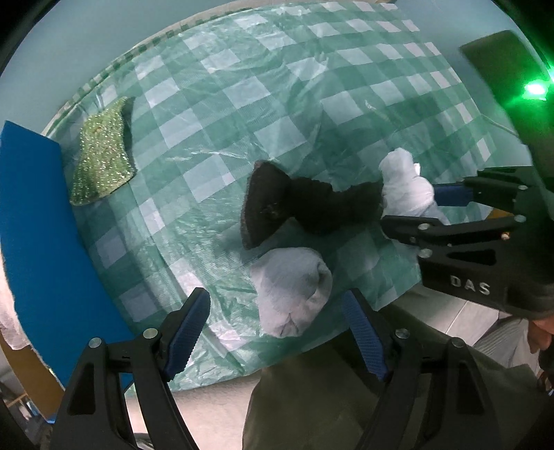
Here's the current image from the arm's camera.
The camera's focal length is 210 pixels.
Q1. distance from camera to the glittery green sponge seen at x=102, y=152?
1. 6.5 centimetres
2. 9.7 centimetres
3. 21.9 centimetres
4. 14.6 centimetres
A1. 4

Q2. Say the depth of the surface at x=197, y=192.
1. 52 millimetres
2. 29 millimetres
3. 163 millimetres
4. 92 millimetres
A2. 3

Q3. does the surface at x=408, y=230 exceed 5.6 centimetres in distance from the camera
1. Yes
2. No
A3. 1

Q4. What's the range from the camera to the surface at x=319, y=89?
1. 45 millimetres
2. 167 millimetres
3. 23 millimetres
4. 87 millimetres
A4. 2

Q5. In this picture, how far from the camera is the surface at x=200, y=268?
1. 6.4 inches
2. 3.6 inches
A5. 1

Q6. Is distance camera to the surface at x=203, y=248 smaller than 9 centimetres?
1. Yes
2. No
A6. 2

